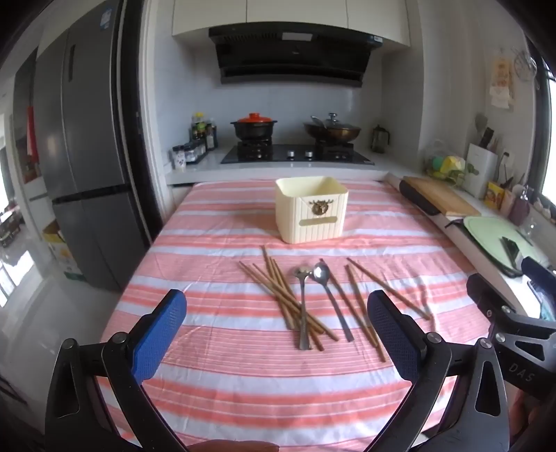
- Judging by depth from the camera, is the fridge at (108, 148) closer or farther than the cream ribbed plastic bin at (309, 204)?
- Farther
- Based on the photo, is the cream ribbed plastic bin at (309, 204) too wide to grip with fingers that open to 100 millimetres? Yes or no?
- Yes
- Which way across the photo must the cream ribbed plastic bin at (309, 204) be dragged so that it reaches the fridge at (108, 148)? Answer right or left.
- Left
